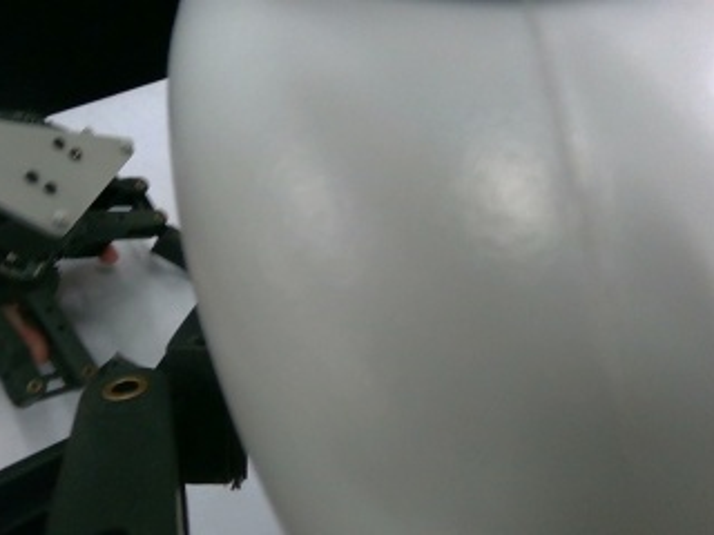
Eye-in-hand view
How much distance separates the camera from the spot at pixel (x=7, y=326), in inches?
Roughly 8.2 in from the viewpoint.

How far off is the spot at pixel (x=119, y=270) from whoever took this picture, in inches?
12.4 in or so.

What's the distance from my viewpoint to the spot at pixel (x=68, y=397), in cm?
I'd estimate 26.1 cm.

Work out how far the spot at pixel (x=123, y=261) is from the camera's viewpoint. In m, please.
Depth: 0.319 m.

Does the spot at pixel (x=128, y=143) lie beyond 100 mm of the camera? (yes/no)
Yes

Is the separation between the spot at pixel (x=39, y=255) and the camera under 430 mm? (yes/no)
Yes

